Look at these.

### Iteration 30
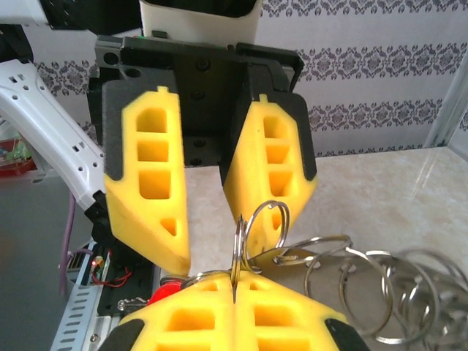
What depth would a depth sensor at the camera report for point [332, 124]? 738 mm
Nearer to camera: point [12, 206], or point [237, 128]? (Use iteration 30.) point [237, 128]

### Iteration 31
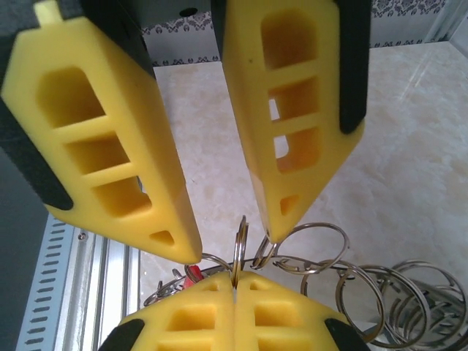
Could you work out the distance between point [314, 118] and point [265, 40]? 20 mm
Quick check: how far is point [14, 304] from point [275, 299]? 393 mm

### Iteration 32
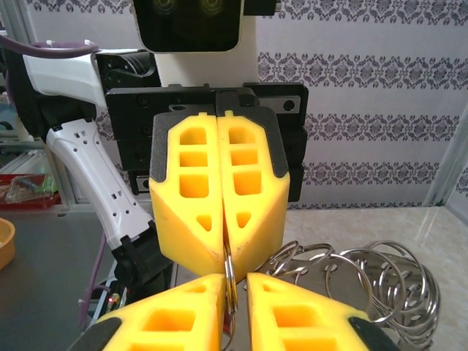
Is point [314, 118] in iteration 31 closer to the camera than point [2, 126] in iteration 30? yes
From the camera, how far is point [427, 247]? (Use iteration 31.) 378 mm
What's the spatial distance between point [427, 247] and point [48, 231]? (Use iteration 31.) 509 mm
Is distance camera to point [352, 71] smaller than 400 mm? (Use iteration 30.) no
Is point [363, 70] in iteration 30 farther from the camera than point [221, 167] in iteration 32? yes
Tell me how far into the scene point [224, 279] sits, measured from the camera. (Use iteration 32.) 88 mm
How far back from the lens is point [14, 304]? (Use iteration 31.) 334 mm
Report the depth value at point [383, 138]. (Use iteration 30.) 782 mm
